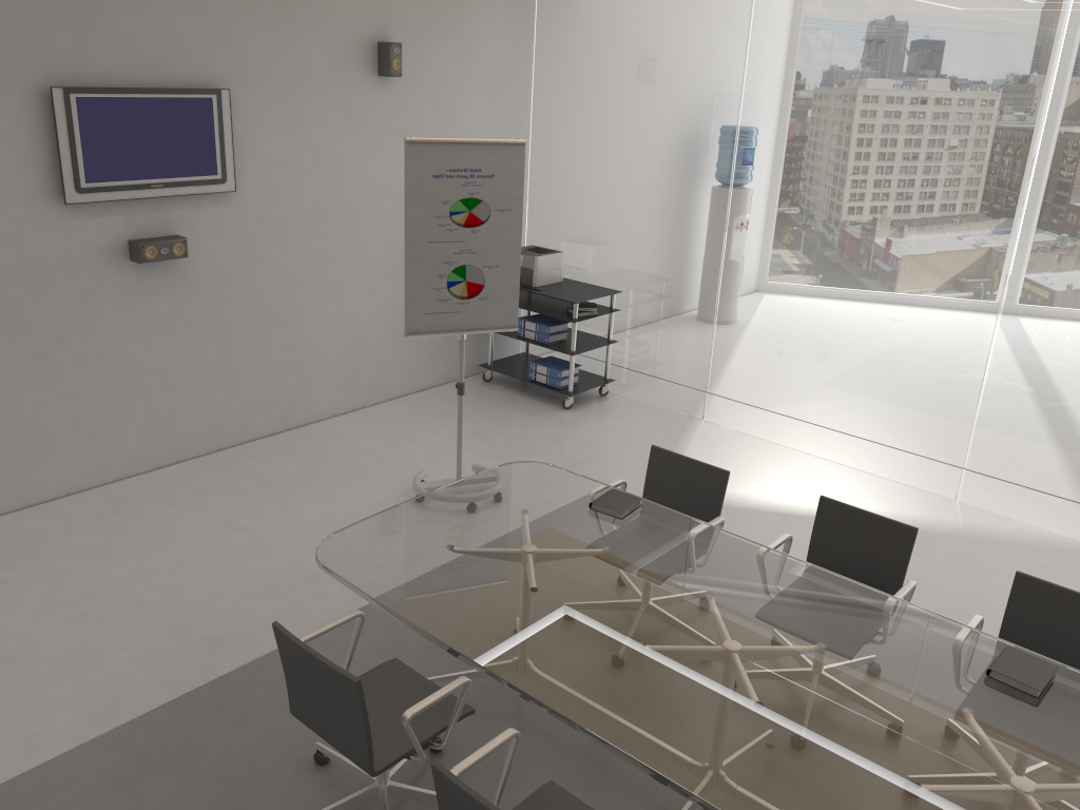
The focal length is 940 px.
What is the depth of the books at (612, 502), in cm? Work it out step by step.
Endpoints: (596, 497), (636, 510)
Real span ~ 17.9 cm
Span in the image = sqrt((636 - 596)**2 + (510 - 497)**2) = 42 px
Depth = focal length * real span / span in the image = 940 * 17.9 / 42 = 400.6 cm
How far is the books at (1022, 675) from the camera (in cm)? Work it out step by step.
Endpoints: (994, 658), (1050, 683)
Real span ~ 19.7 cm
Span in the image = sqrt((1050 - 994)**2 + (683 - 658)**2) = 61 px
Depth = focal length * real span / span in the image = 940 * 19.7 / 61 = 303.6 cm
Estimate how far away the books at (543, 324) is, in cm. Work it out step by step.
Endpoints: (518, 324), (567, 323)
Real span ~ 38.2 cm
Span in the image = sqrt((567 - 518)**2 + (324 - 323)**2) = 49 px
Depth = focal length * real span / span in the image = 940 * 38.2 / 49 = 732.8 cm
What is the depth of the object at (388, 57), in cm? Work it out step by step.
Endpoints: (390, 42), (390, 76)
Real span ~ 23.0 cm
Span in the image = 76 - 42 = 34 px
Depth = focal length * real span / span in the image = 940 * 23.0 / 34 = 635.9 cm
